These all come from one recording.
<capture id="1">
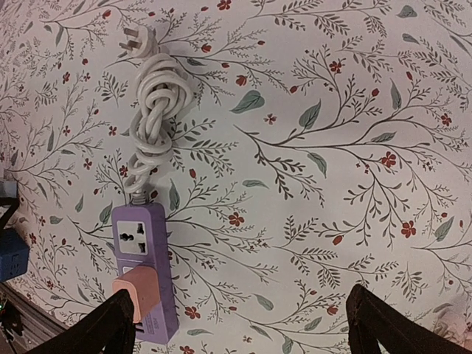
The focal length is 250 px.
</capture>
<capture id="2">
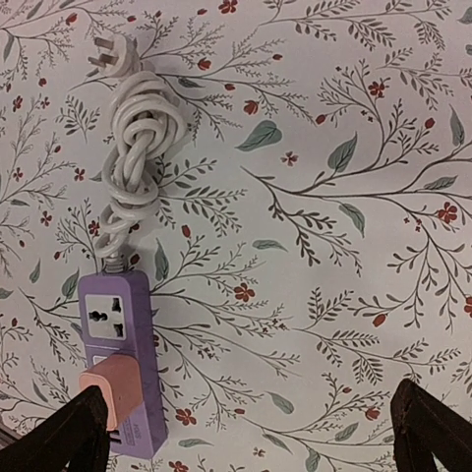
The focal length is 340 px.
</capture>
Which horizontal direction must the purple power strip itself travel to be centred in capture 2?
right
